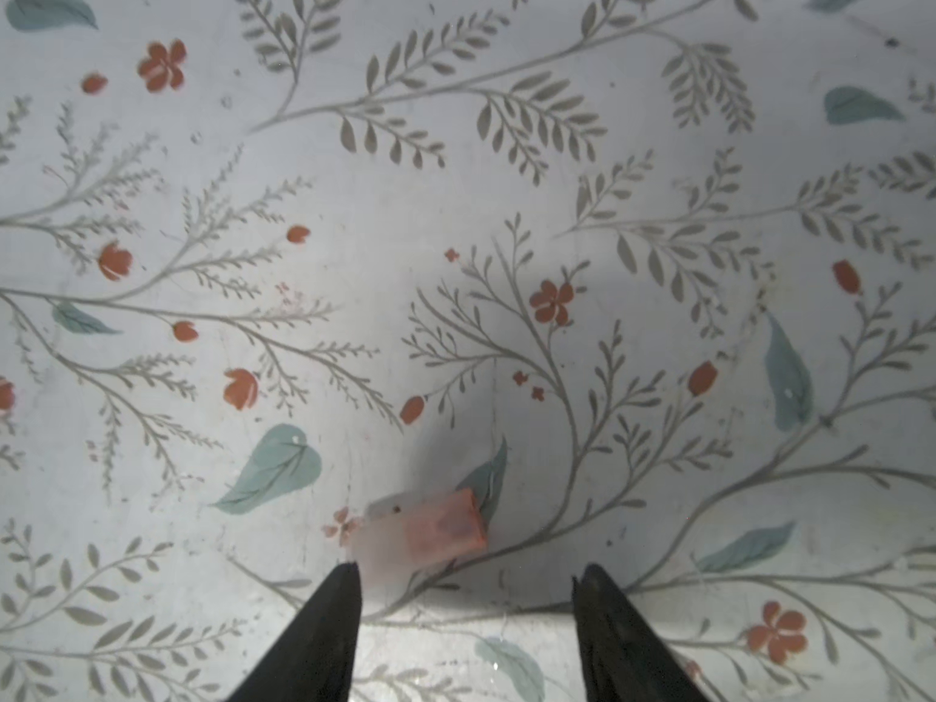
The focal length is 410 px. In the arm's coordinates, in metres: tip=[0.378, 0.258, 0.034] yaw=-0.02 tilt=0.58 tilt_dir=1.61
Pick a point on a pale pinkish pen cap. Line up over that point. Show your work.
Pale pinkish pen cap: at (436, 532)
Going straight down, the gripper lands at: (478, 557)
Gap right in the image ≈ -0.012 m
Gap up in the image ≈ 0.006 m
Image right, in the arm's axes = (cos(yaw), sin(yaw)) = (cos(-0.02), sin(-0.02)) = (1.000, -0.020)
Image up, in the arm's axes = (-sin(yaw), cos(yaw)) = (0.020, 1.000)
Move = gap right × image right + gap up × image up = -0.012 × (1.000, -0.020) + 0.006 × (0.020, 1.000) = (-0.012, 0.006) m
New position = tip + move = (0.378, 0.258) + (-0.012, 0.006) = (0.366, 0.264) m
Length of the move = √((-0.012)² + 0.006²) = 0.013 m
Already lined up (within 0.02 m)? 0.013 < 0.02, so yes
